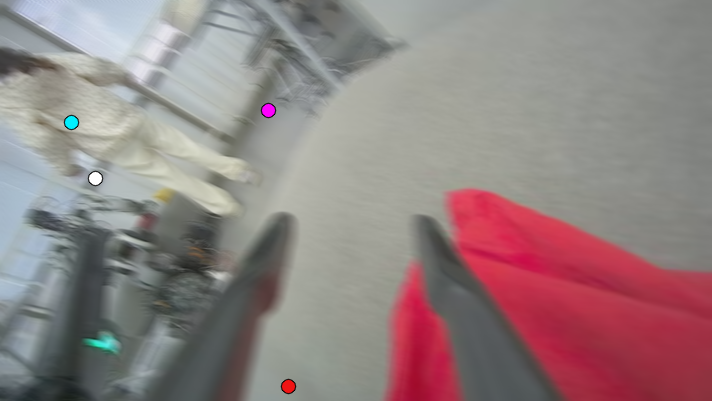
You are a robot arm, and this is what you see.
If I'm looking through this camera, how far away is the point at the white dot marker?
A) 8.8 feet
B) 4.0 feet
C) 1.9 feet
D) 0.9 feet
A
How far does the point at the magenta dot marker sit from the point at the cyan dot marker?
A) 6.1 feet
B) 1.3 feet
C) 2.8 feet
A
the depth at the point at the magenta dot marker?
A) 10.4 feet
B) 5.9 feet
A
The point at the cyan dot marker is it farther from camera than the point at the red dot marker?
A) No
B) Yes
B
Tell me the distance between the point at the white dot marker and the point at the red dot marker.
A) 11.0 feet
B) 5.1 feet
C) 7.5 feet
A
